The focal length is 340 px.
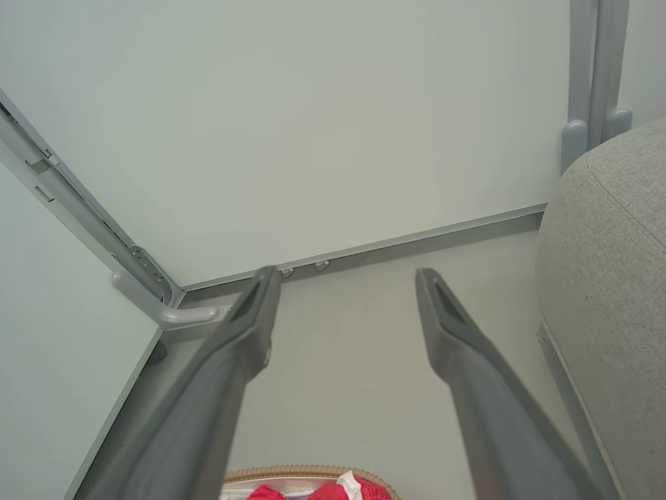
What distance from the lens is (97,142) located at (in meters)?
0.66

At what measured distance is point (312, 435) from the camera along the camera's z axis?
1.860 feet

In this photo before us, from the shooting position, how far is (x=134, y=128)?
0.63m

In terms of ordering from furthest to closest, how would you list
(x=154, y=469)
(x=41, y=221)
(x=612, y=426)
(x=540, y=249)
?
(x=41, y=221) > (x=540, y=249) > (x=612, y=426) > (x=154, y=469)

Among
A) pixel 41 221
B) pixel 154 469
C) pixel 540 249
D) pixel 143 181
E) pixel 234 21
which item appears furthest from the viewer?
pixel 143 181

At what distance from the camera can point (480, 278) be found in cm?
67.9

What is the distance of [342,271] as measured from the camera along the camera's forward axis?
0.85 m

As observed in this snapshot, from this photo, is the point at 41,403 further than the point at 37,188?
No

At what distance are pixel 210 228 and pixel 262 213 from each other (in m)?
0.14

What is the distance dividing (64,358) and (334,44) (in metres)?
0.70

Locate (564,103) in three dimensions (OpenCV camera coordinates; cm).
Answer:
(37.7, -23.9, 54.0)

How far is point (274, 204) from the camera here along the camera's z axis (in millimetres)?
719

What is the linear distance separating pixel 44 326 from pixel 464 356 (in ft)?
2.42

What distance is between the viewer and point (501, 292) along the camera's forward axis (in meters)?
0.64

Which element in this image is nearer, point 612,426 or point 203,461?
point 203,461

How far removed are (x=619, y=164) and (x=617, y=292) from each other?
0.415 ft

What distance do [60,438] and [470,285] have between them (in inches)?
31.01

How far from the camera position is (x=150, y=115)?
24.17 inches

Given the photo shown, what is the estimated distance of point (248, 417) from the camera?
634mm

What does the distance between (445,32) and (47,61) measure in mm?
658

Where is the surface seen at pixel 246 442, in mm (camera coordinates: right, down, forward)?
(-153, 341, 600)

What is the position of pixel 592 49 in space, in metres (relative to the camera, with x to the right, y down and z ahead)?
(0.395, -0.305, 0.497)

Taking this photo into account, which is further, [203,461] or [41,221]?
[41,221]
